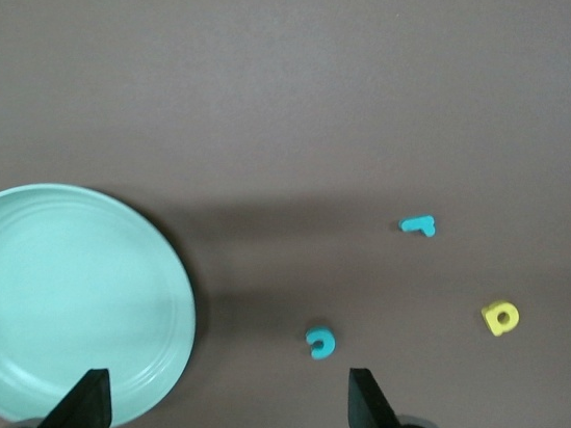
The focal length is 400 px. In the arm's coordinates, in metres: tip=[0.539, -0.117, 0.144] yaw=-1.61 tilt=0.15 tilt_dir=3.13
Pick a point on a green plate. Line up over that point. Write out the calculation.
Green plate: pixel (46, 293)
Spot straight below the gripper: (241, 257)
Offset right in the image ≈ -0.153 m
Offset up in the image ≈ -0.024 m
Image right, in the arm's axes = (cos(yaw), sin(yaw)) = (cos(-1.61), sin(-1.61)) = (-0.039, -0.999)
Image up, in the arm's axes = (-sin(yaw), cos(yaw)) = (0.999, -0.039)
Move = offset right * image right + offset up * image up = -0.153 * (-0.039, -0.999) + (-0.024) * (0.999, -0.039) = (-0.018, 0.154) m
Target = tip + move = (0.539, -0.117) + (-0.018, 0.154) = (0.521, 0.037) m
Distance to move = sqrt((-0.018)^2 + 0.154^2) = 0.155 m
Lined up already (within 0.02 m)? 0.155 >= 0.02, so no
